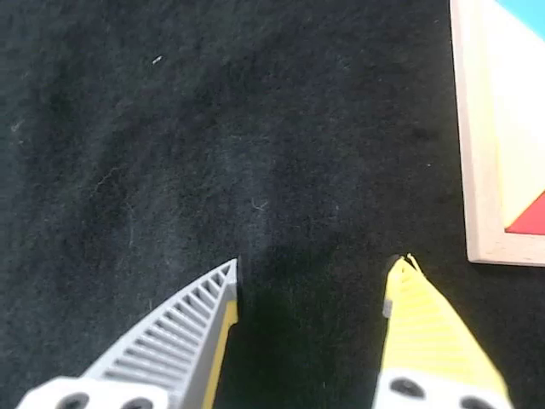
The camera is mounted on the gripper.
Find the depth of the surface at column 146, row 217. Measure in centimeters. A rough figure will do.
The surface at column 146, row 217 sits about 15cm away.
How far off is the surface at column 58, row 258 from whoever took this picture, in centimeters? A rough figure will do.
It's roughly 15cm from the lens.
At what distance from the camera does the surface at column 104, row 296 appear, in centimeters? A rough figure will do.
The camera is 14cm from the surface at column 104, row 296.
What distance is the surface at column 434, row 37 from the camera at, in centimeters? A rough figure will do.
It's 16cm away.
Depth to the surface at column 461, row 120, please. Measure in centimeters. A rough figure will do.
Estimated at 15cm.
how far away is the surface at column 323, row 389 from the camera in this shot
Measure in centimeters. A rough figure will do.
That's 14cm.
